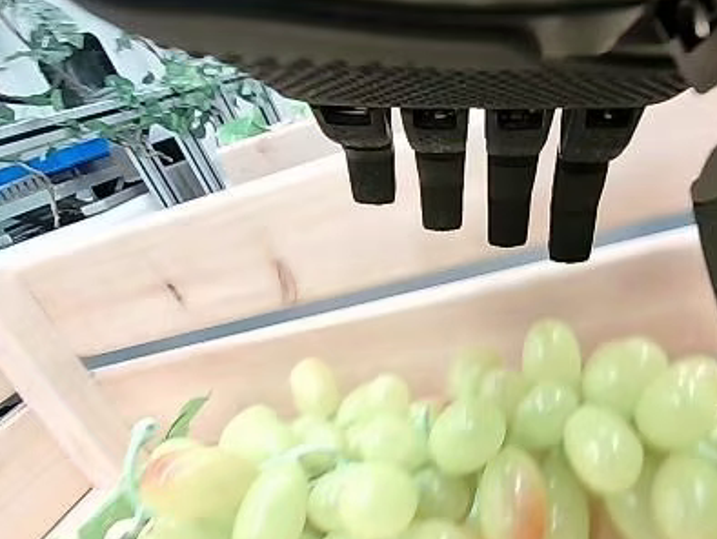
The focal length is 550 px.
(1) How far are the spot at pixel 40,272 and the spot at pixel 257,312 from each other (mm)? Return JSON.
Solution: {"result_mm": 129}
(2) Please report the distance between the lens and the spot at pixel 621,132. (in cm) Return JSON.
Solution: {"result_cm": 11.2}
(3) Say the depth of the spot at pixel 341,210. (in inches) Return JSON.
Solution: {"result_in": 9.9}
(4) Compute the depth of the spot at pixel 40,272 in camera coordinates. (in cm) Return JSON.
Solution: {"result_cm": 34.3}
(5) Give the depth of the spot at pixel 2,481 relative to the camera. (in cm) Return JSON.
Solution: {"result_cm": 34.6}
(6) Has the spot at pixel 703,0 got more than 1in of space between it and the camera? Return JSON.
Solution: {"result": true}
